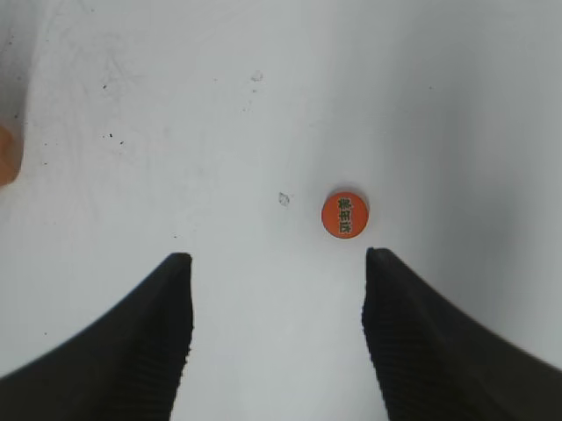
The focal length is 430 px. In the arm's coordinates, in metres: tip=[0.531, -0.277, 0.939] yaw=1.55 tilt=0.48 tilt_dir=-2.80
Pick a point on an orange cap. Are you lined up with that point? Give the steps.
Orange cap: at (346, 210)
Going straight down, the gripper lands at: (317, 238)
Gap right in the image ~ 0.019 m
Gap up in the image ~ 0.018 m
Image right, in the arm's axes = (cos(yaw), sin(yaw)) = (cos(1.55), sin(1.55)) = (0.021, 1.000)
Image up, in the arm's axes = (-sin(yaw), cos(yaw)) = (-1.000, 0.021)
Move = gap right * image right + gap up * image up = 0.019 * (0.021, 1.000) + 0.018 * (-1.000, 0.021) = (-0.018, 0.019) m
Target = tip + move = (0.531, -0.277) + (-0.018, 0.019) = (0.513, -0.258) m
Length of the move = sqrt((-0.018)**2 + 0.019**2) = 0.026 m
Lined up (within 0.02 m)? 0.026 >= 0.02, so no
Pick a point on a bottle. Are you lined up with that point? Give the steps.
Bottle: at (10, 160)
Going straight down, the gripper lands at: (317, 238)
Gap right in the image ~ -0.218 m
Gap up in the image ~ 0.054 m
Image right, in the arm's axes = (cos(yaw), sin(yaw)) = (cos(1.55), sin(1.55)) = (0.021, 1.000)
Image up, in the arm's axes = (-sin(yaw), cos(yaw)) = (-1.000, 0.021)
Move = gap right * image right + gap up * image up = -0.218 * (0.021, 1.000) + 0.054 * (-1.000, 0.021) = (-0.059, -0.217) m
Target = tip + move = (0.531, -0.277) + (-0.059, -0.217) = (0.472, -0.494) m
Length of the move = sqrt((-0.059)**2 + (-0.217)**2) = 0.225 m
Lined up (within 0.02 m)? 0.225 >= 0.02, so no
